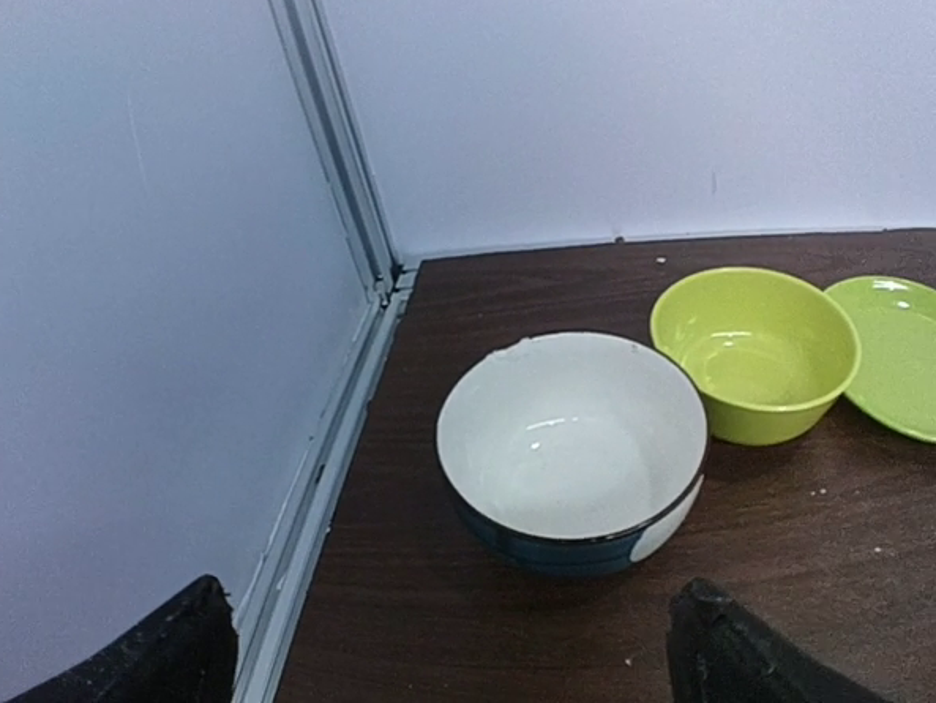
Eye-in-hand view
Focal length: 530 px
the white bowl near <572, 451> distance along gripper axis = 0.14 meters
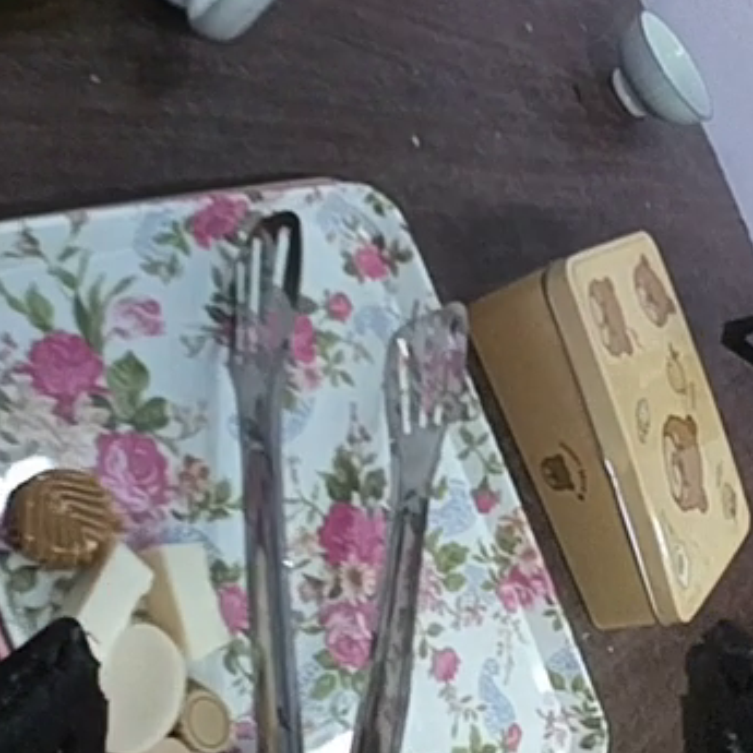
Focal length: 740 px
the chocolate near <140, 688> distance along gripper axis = 0.05 meters
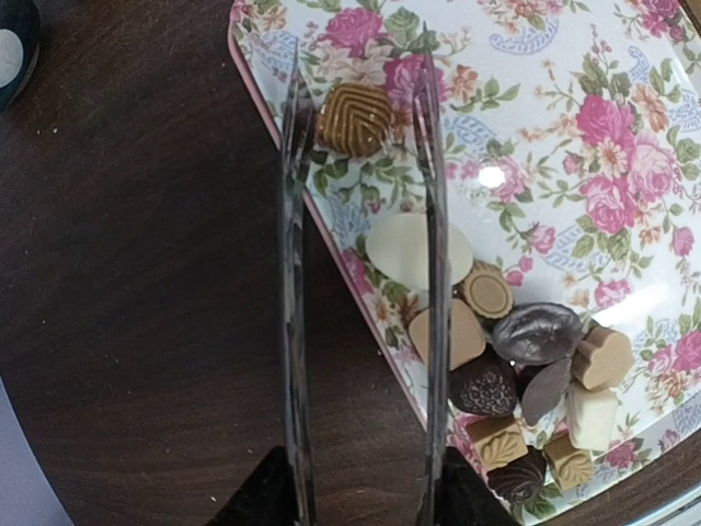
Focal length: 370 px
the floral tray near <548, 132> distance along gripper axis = 0.09 meters
